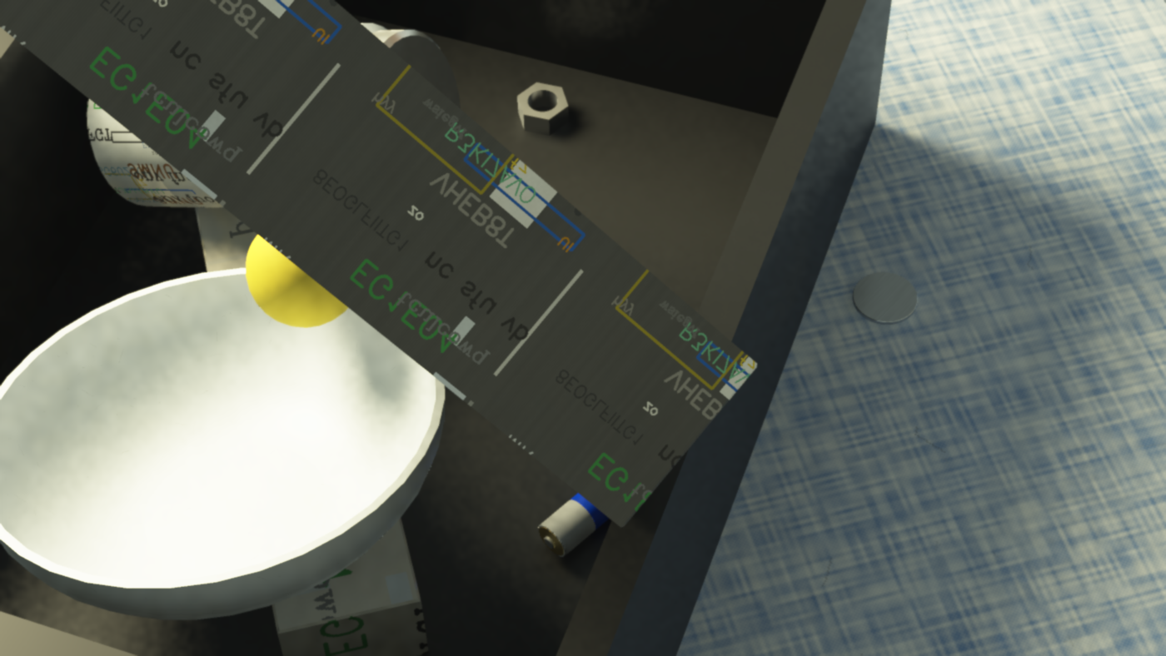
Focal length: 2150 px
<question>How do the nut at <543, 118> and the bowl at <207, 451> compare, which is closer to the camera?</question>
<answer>The bowl</answer>
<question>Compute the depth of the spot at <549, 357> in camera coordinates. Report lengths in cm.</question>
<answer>Approx. 57.0 cm</answer>
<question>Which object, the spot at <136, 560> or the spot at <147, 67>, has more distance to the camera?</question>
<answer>The spot at <136, 560></answer>
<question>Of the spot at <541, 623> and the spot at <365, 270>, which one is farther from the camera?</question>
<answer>The spot at <541, 623></answer>
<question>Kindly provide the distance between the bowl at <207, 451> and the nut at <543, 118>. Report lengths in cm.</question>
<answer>Approx. 22.3 cm</answer>
